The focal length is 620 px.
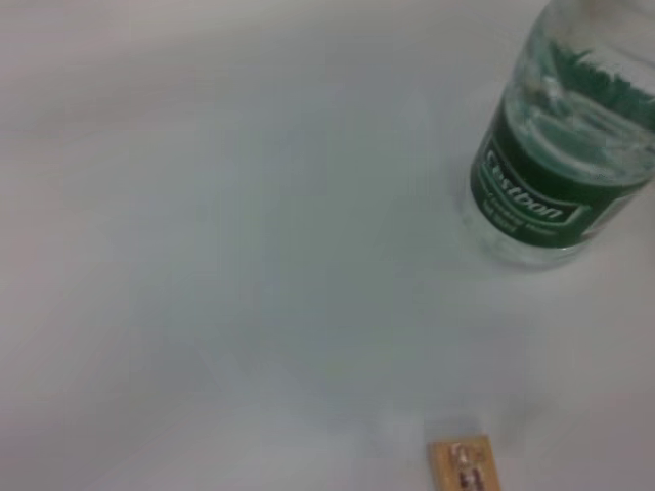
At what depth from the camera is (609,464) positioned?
0.798 ft

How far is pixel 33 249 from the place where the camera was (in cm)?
27.4

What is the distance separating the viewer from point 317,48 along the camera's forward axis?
0.320 meters

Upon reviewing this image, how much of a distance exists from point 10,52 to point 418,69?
20.6 centimetres

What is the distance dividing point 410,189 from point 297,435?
0.121 meters

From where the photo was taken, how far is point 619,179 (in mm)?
198

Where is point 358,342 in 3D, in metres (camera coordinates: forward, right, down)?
(0.260, 0.010, 0.040)

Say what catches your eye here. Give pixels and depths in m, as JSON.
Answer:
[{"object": "bottle", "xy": [564, 154], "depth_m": 0.195}]

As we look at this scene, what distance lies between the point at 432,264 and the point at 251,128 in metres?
0.109

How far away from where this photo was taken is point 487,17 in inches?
13.00

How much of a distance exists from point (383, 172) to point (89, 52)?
162 mm

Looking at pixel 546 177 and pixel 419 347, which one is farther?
pixel 419 347

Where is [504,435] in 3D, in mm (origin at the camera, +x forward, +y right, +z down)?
(247, 67, 75)

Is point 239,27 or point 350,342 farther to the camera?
point 239,27

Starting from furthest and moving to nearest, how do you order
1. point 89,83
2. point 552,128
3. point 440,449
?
point 89,83 > point 440,449 > point 552,128

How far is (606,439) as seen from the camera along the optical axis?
247mm

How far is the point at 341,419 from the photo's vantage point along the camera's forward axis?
0.247 meters

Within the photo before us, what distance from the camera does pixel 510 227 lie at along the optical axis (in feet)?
0.796
